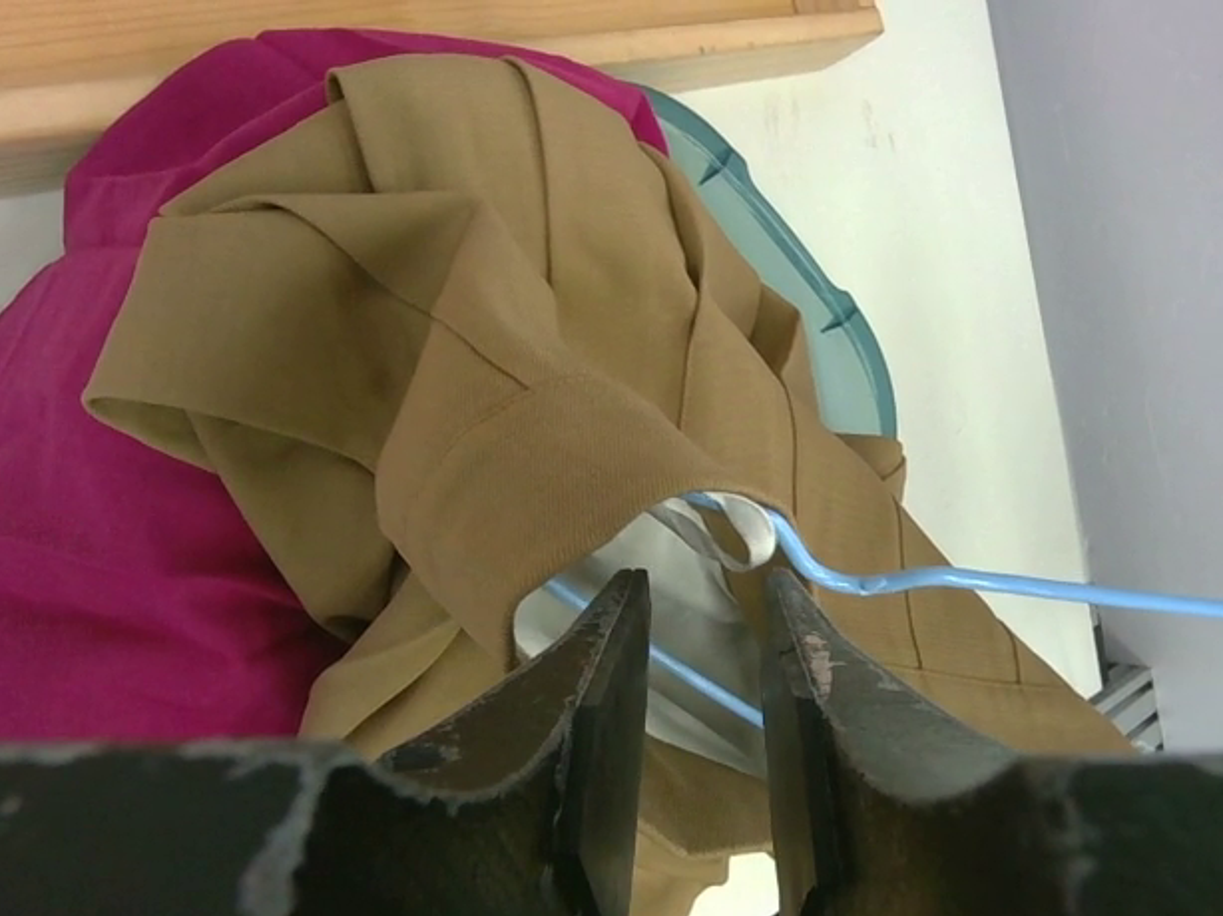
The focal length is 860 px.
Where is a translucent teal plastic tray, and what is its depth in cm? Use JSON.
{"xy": [857, 393], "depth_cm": 44.4}
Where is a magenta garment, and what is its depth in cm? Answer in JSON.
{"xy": [82, 612], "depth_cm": 22.0}
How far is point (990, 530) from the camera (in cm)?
63.3
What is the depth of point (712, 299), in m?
0.293
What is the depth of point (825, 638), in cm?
10.8
